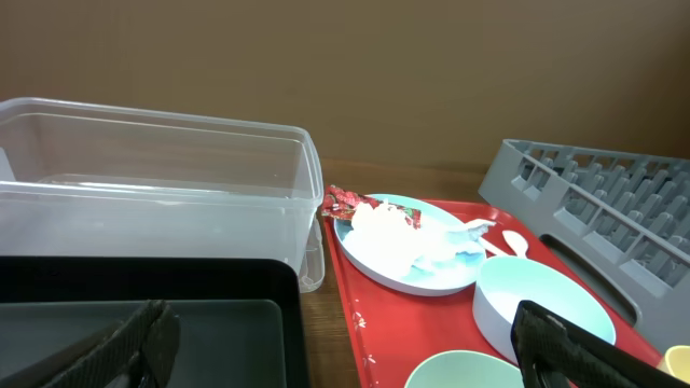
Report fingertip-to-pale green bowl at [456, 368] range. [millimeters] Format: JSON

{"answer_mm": 196}

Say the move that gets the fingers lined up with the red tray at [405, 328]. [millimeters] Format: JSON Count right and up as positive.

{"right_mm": 55, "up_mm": -180}

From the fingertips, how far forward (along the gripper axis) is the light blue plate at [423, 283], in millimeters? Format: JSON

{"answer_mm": 225}

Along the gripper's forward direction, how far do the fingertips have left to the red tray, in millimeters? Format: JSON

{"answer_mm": 165}

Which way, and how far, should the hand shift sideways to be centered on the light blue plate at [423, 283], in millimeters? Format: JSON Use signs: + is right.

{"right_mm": 83}

